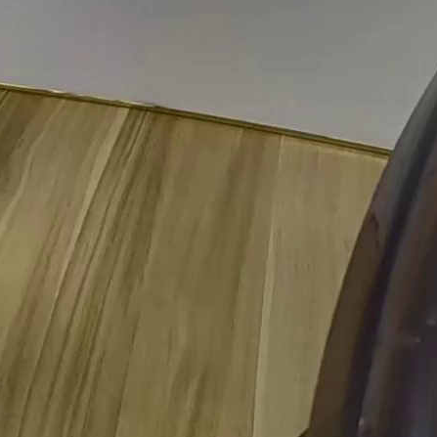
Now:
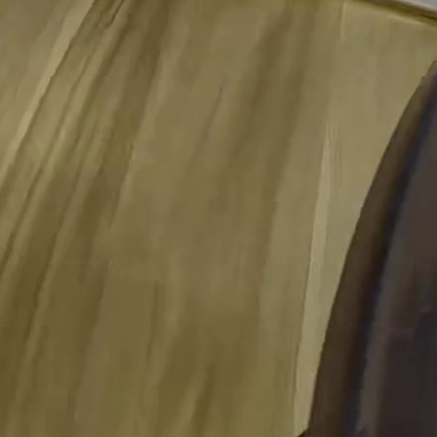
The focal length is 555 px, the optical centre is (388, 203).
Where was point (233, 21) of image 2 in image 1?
[208, 157]
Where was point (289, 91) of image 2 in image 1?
[245, 201]
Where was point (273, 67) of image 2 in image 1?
[234, 186]
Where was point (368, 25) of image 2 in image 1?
[299, 154]
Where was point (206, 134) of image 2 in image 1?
[191, 230]
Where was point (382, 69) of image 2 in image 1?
[308, 184]
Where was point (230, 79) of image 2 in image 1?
[206, 195]
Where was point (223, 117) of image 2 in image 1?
[202, 219]
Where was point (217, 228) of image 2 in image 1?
[198, 286]
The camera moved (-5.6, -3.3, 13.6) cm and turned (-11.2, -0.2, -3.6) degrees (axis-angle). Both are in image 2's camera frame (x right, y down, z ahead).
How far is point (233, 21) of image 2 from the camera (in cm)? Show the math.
Match in image 1: (208, 157)
Lens distortion: too large to triangulate
Depth by eye ≈ 27.7 cm
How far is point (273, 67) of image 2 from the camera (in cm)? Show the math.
Match in image 1: (234, 186)
Lens distortion: too large to triangulate
Depth by eye ≈ 27.0 cm
